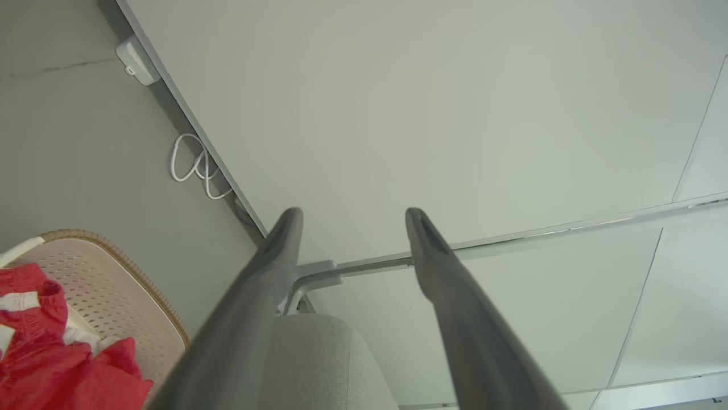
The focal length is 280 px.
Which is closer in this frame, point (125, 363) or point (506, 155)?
point (125, 363)

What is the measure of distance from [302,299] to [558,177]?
0.939 meters

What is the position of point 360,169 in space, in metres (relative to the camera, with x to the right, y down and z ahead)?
(-0.010, -0.066, 0.730)

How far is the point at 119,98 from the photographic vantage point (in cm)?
56.3

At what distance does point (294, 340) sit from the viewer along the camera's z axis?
630 mm

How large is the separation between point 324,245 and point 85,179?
0.589 meters

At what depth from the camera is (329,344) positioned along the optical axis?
2.005 feet

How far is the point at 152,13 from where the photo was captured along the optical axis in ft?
1.776

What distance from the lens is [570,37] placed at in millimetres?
544

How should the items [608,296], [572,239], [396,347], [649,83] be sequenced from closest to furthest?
[649,83]
[572,239]
[608,296]
[396,347]

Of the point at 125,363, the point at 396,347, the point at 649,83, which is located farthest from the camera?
the point at 396,347

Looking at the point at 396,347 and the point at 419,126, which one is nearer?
the point at 419,126

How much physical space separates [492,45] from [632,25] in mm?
280

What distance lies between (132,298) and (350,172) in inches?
19.91

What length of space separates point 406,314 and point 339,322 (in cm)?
47.3

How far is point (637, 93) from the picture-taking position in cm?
59.5

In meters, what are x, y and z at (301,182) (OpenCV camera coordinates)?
(-0.172, -0.035, 0.758)

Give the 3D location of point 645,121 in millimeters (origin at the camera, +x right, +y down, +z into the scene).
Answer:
(665, -175, 627)

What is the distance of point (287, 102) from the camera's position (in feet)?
2.091

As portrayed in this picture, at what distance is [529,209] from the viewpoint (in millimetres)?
783

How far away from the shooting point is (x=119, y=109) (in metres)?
0.559

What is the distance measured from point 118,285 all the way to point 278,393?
0.356m

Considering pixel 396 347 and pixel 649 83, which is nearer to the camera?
pixel 649 83
